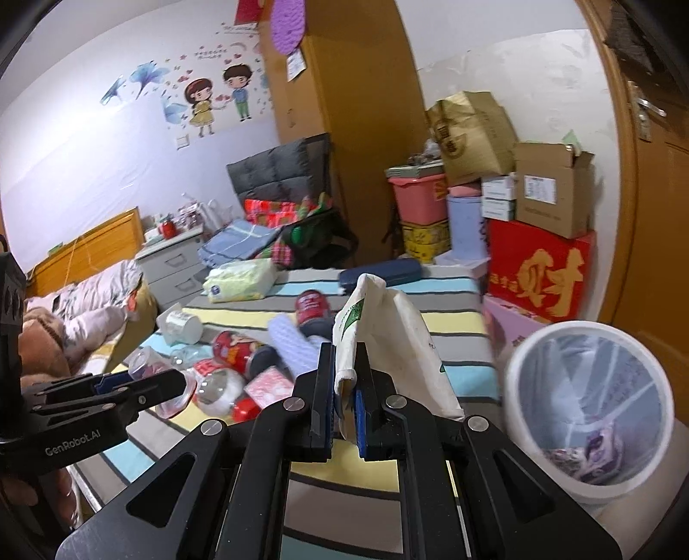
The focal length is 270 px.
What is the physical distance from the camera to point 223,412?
224 mm

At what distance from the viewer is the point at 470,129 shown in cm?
65.9

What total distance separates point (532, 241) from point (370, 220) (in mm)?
681

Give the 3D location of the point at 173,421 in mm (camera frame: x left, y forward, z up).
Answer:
(197, 242, -160)

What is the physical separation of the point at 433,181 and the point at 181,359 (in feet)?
3.309

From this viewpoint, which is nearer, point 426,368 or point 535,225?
point 426,368

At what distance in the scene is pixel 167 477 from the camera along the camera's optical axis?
0.147 ft

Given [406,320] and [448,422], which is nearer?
[448,422]

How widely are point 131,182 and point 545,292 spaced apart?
2.165m

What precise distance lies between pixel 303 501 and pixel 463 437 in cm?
16.8

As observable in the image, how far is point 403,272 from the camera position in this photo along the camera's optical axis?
43.3 cm

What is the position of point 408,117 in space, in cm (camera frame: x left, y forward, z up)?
(-32.6, 102.0, 78.5)

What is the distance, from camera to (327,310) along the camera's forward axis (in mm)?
337

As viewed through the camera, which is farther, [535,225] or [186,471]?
[535,225]

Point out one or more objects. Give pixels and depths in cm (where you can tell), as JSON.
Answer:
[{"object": "white bin", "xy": [590, 405]}, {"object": "limp paper bag", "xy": [387, 340], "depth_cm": 13.3}]

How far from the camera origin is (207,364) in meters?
0.246

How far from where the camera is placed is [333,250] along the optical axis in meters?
1.013

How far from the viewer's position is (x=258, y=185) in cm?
95.7
